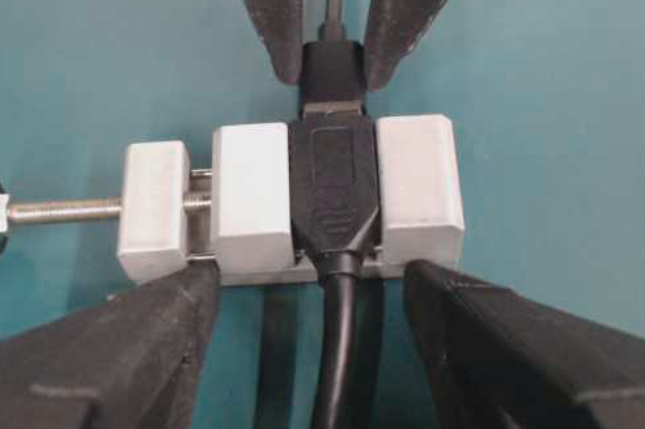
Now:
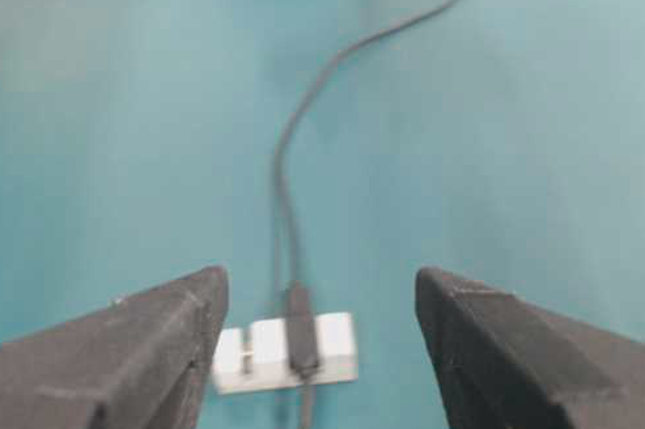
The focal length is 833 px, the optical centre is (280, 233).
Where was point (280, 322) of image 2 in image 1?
[281, 131]
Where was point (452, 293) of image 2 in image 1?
on the gripper
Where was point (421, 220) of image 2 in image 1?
out of view
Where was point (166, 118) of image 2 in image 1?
out of view
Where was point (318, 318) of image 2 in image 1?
[378, 124]
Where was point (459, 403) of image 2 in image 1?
on the gripper
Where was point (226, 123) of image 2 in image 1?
out of view
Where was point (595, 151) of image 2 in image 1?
out of view
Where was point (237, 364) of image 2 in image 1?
[173, 233]
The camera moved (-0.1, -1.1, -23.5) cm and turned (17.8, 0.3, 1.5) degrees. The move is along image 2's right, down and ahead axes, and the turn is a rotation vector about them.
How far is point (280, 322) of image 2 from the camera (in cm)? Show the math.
In image 1: (281, 131)
Lens distortion: small
Corrected for the turn = (281, 131) rotated by (-17.8, -0.3, -1.5) degrees = (277, 392)
Parallax in y = 392 - 322 = 70 px
Pixels from centre = 392 - 233 = 159 px
Depth = (focal length × move down - pixels from centre × move ahead) / parallax = (833 × (-1.1) - 159 × (-23.5)) / 70 = (-916.3 - (-3736.5)) / 70 = 2820.2 / 70 = 40.3 cm
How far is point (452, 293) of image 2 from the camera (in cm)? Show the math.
In image 1: it moves with the camera, so can't triangulate
Depth by eye ≈ 14.3 cm
